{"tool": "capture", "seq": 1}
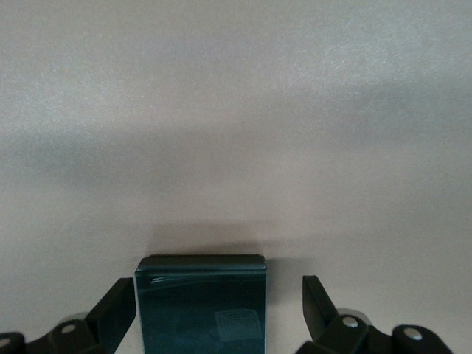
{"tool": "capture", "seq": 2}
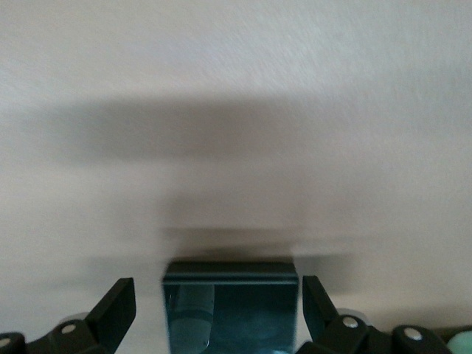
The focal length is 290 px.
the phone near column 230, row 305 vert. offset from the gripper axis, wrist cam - Down: 6 mm.
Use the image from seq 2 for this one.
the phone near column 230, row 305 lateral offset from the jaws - Right: 7 mm.
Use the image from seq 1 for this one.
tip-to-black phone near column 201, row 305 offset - Left: 9 mm, down: 7 mm, back: 12 mm.
